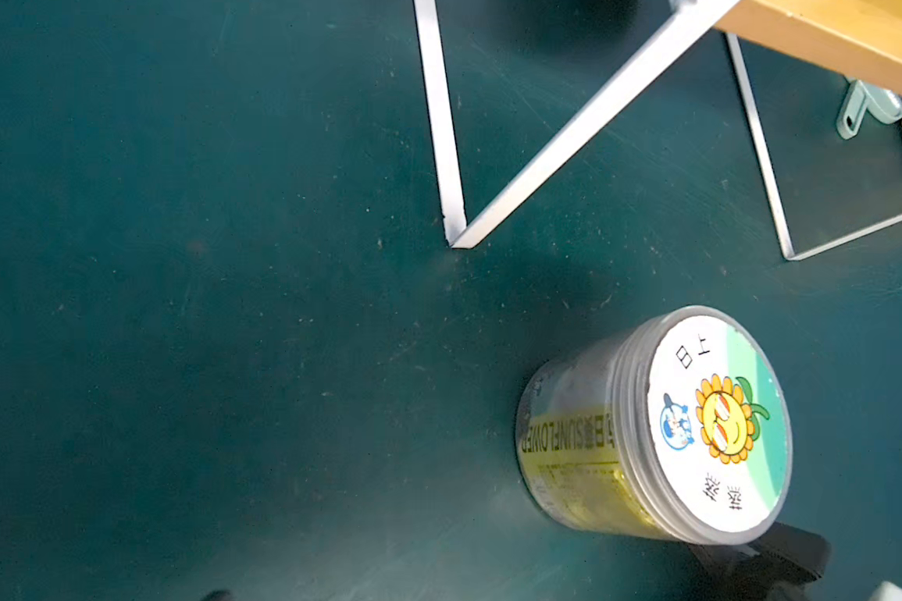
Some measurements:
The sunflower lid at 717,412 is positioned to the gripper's right.
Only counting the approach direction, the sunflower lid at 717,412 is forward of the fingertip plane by seventy-nine millimetres.
